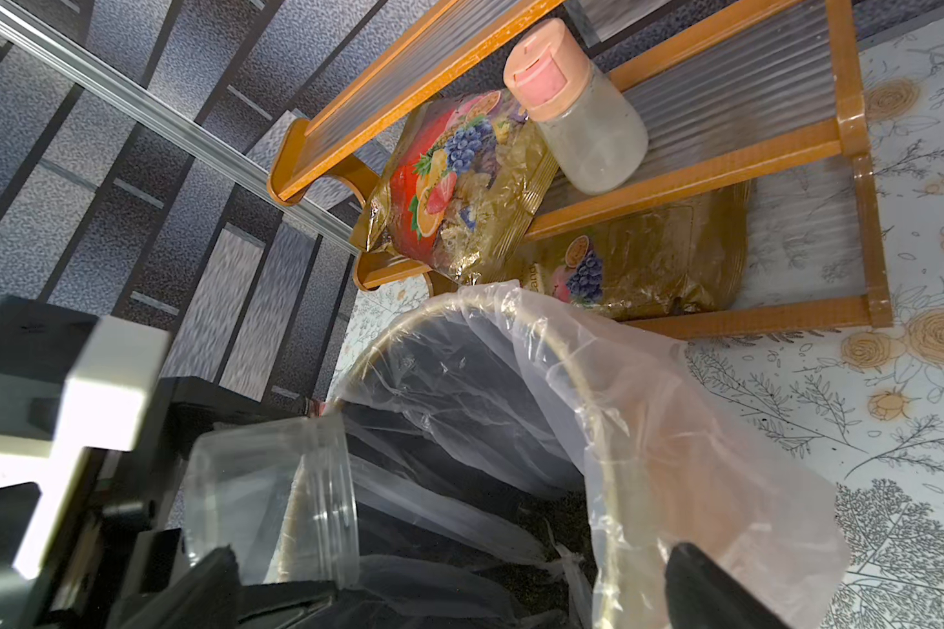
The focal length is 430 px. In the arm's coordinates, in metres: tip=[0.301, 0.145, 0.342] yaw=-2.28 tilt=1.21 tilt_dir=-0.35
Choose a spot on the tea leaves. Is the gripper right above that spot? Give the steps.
Tea leaves: at (545, 516)
Spot straight below the gripper: (600, 594)
Error right in the picture: about -0.158 m
Error up in the picture: about 0.079 m
Picture right, in the arm's axes = (cos(yaw), sin(yaw)) = (cos(-2.28), sin(-2.28)) = (-0.651, -0.759)
Picture up, in the arm's axes = (-sin(yaw), cos(yaw)) = (0.759, -0.651)
Move = error right * picture right + error up * picture up = -0.158 * (-0.651, -0.759) + 0.079 * (0.759, -0.651) = (0.163, 0.068) m
New position = tip + move = (0.301, 0.145) + (0.163, 0.068) = (0.464, 0.213) m
Distance to move = sqrt(0.163^2 + 0.068^2) = 0.177 m
Lined up (within 0.02 m)? 0.177 >= 0.02, so no
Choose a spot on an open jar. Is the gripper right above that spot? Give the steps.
Open jar: at (265, 497)
Spot straight below the gripper: (600, 594)
Error right in the picture: about -0.094 m
Error up in the picture: about 0.028 m
Picture right, in the arm's axes = (cos(yaw), sin(yaw)) = (cos(-2.28), sin(-2.28)) = (-0.651, -0.759)
Picture up, in the arm's axes = (-sin(yaw), cos(yaw)) = (0.759, -0.651)
Move = error right * picture right + error up * picture up = -0.094 * (-0.651, -0.759) + 0.028 * (0.759, -0.651) = (0.082, 0.053) m
New position = tip + move = (0.301, 0.145) + (0.082, 0.053) = (0.383, 0.198) m
Distance to move = sqrt(0.082^2 + 0.053^2) = 0.098 m
Lined up (within 0.02 m)? 0.098 >= 0.02, so no
